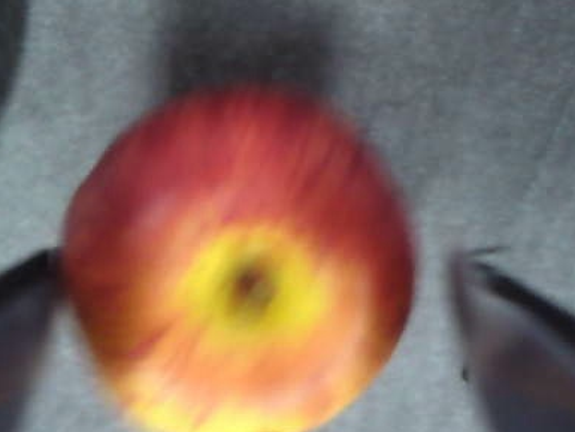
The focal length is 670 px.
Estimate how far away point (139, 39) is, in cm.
17.8
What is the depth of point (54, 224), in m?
0.182
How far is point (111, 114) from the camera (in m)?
0.180
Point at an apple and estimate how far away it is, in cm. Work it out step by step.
Position in the image: (239, 244)
Opposite edges: (179, 99), (304, 431)
Size in pixels = √((304 − 179)² + (431 − 99)²) = 355 px
Real size ≈ 6.3 cm
Distance from the camera = focal length × real size / size in pixels = 670 × 6.3 / 355 = 11.9 cm
